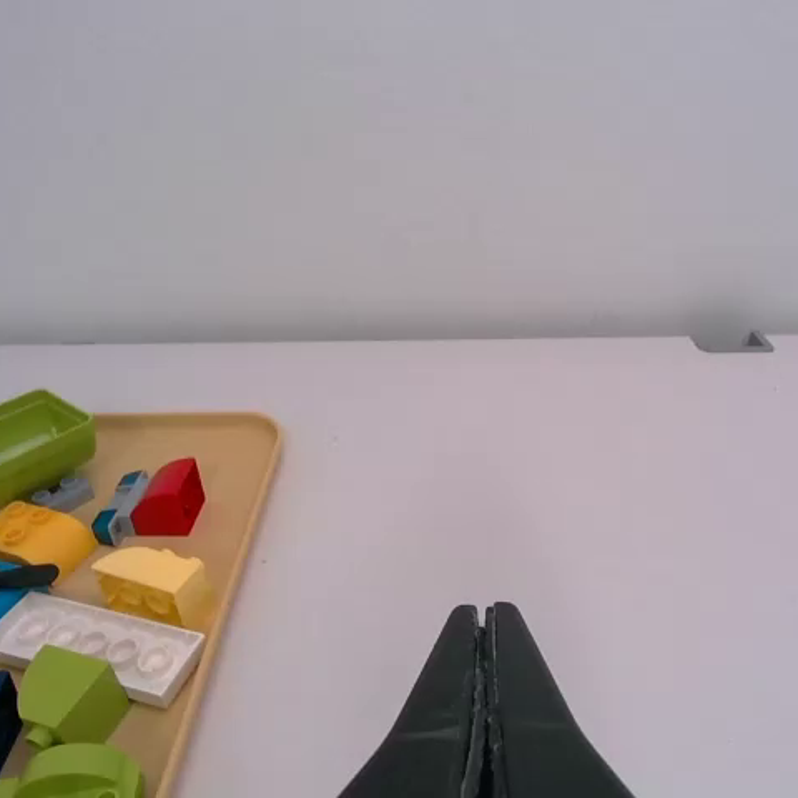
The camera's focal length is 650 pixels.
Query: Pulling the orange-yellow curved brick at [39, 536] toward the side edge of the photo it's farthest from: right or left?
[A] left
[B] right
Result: B
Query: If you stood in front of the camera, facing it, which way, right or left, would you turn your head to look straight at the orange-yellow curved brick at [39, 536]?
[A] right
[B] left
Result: A
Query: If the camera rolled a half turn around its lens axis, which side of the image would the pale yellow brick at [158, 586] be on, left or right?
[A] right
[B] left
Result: A
